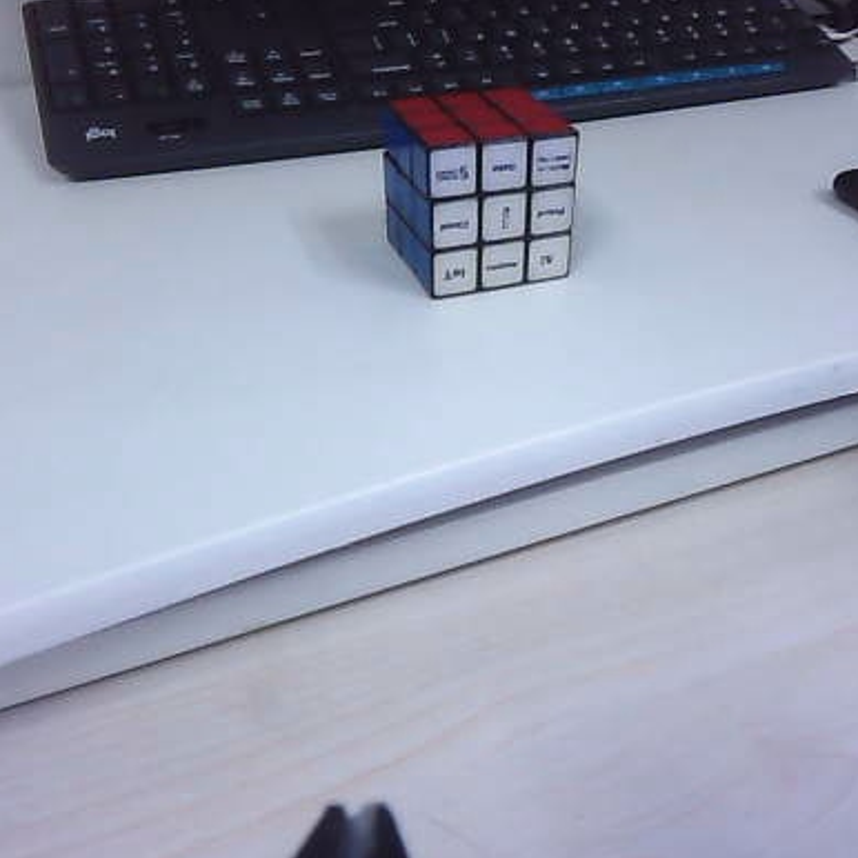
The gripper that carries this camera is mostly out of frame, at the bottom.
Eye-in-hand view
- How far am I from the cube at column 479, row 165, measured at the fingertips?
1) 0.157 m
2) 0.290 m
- 2
